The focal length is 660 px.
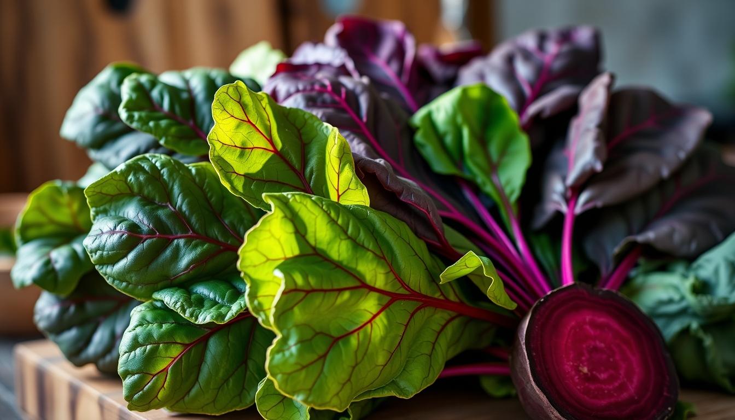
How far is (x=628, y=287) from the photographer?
0.59 metres

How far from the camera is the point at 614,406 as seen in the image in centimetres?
45

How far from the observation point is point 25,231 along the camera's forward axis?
22.9 inches

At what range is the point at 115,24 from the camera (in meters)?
1.56

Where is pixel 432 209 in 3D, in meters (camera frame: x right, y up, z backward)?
(0.04, 0.00, -0.45)

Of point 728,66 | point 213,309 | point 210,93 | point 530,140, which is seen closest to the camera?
point 213,309

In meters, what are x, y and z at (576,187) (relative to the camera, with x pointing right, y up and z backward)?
(0.19, 0.02, -0.58)

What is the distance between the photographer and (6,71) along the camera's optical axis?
4.84 ft

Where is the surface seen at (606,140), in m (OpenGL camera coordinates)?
(0.23, 0.07, -0.64)

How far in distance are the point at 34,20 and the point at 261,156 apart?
1314mm

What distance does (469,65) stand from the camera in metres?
0.75

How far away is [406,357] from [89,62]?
1376 millimetres

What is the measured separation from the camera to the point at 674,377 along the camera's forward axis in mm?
479

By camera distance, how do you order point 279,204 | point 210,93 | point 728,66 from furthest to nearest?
point 728,66, point 210,93, point 279,204

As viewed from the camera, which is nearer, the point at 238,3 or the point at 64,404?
the point at 64,404

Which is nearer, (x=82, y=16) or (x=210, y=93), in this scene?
(x=210, y=93)

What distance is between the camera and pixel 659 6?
3.34 meters

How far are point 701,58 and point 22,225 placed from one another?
129 inches

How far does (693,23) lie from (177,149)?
10.7 feet

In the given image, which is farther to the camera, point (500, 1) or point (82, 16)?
point (500, 1)

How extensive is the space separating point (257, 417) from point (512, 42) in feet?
1.65

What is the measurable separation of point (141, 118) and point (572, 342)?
0.36 m

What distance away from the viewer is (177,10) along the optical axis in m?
1.64
